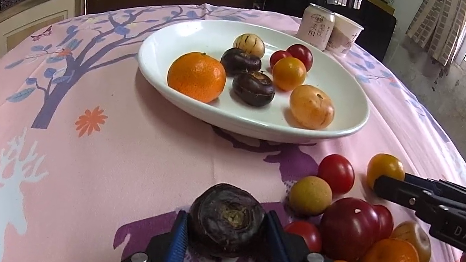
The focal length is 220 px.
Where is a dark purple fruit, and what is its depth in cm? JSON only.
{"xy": [226, 218], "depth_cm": 11.1}
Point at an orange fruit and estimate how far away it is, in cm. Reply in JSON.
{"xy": [197, 75], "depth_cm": 15.3}
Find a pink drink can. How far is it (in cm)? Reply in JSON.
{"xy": [318, 20], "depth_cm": 32.0}
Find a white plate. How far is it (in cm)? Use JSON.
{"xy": [211, 36], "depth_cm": 26.9}
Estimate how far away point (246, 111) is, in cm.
18.9
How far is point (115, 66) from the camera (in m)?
0.215
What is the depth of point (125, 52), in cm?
23.7
